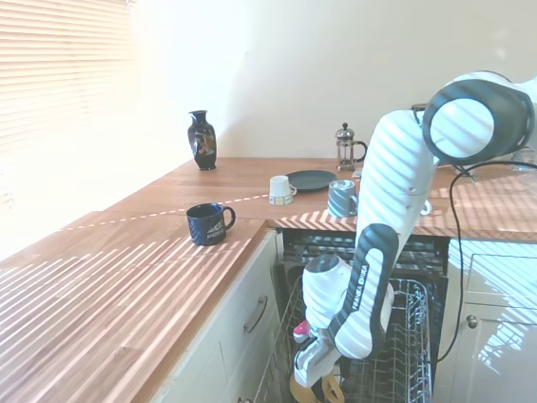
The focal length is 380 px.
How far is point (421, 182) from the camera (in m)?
0.577
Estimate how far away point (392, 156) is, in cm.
56.5
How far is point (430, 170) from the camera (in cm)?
57.5
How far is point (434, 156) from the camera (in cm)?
56.3
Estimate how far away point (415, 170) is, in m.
0.564
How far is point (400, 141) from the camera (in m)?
0.555
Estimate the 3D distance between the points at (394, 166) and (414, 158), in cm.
3.1
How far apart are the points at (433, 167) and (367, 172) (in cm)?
10.1
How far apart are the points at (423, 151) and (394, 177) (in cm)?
5.5
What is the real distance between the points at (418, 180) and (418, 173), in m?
0.011
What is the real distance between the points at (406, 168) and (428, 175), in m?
0.041
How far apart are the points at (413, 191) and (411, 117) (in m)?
0.112
